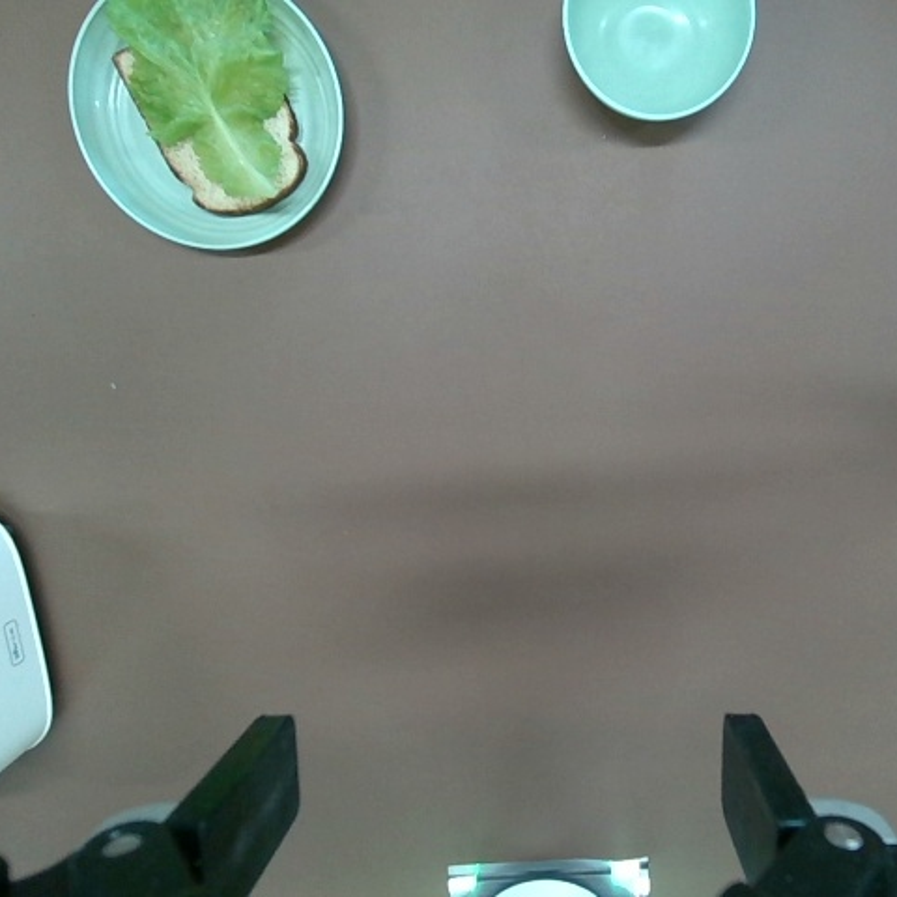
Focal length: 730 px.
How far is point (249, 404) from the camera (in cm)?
60.2
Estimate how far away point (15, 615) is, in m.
0.604
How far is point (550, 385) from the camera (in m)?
0.605
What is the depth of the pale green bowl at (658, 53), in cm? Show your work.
Real span ≈ 12.4 cm
Edges: (570, 61), (746, 61)
Apparent span = 746 - 570 = 176 px
Depth = focal length · real span / apparent span = 730 · 12.4 / 176 = 51.4 cm
